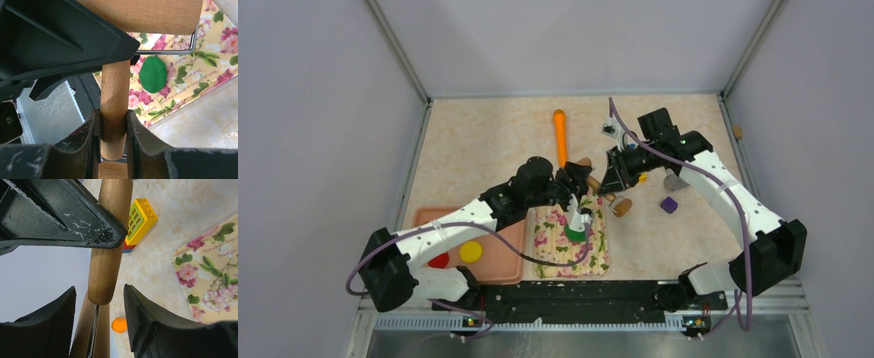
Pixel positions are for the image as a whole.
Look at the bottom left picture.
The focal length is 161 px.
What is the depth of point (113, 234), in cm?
9.8
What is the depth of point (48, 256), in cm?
67.5
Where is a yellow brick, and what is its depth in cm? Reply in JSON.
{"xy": [139, 218], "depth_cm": 36.1}
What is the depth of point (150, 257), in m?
0.39
